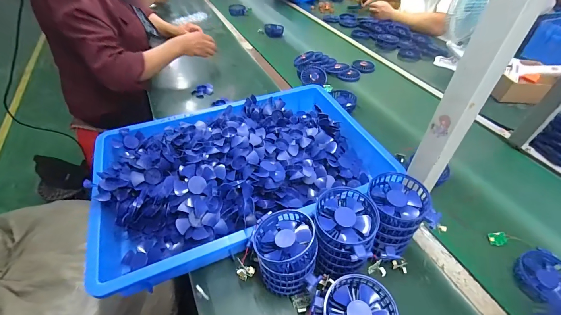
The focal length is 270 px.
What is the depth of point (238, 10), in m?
1.316
